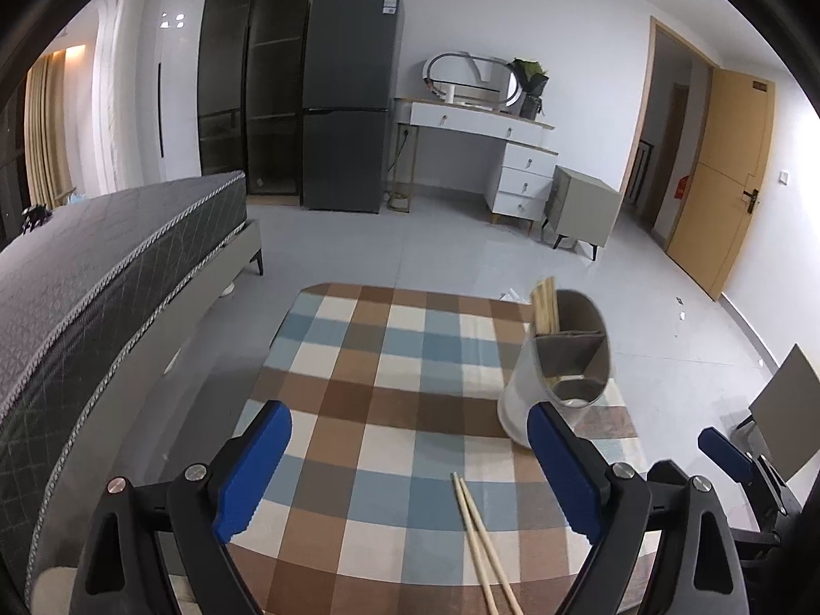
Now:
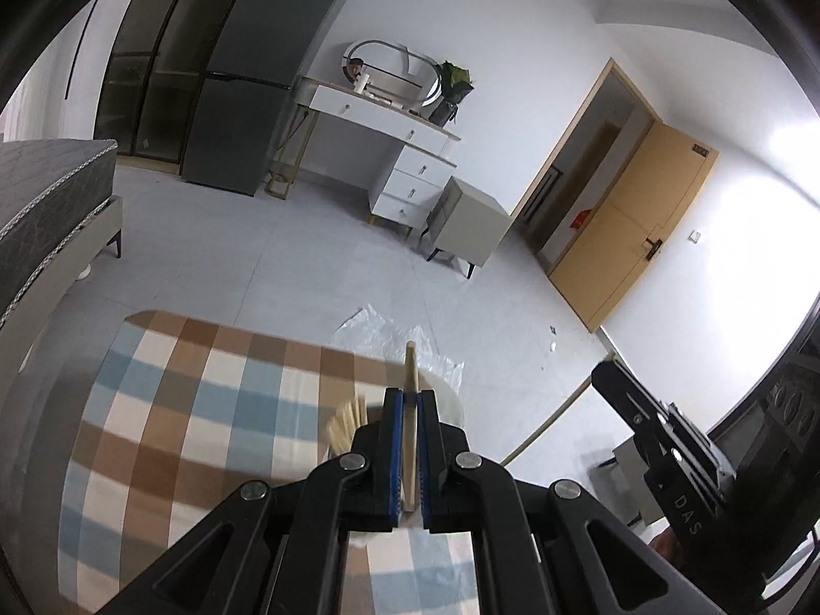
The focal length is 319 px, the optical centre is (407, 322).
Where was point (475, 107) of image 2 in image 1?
[556, 96]
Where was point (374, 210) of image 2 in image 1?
[494, 210]
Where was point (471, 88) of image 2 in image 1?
[546, 78]
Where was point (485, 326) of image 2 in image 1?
[618, 301]
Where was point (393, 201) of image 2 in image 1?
[510, 197]
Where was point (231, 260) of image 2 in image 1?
[373, 267]
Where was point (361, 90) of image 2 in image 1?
[451, 101]
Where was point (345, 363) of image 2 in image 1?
[512, 310]
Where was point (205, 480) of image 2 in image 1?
[400, 403]
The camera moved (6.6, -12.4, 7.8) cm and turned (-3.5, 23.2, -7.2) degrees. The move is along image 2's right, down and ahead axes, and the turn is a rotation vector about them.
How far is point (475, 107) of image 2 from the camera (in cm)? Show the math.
Same point in image 1: (556, 96)
Lens distortion: too large to triangulate
Estimated depth ≈ 175.0 cm
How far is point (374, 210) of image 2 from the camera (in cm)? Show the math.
Same point in image 1: (494, 210)
Lens distortion: too large to triangulate
Estimated depth ≈ 179.1 cm
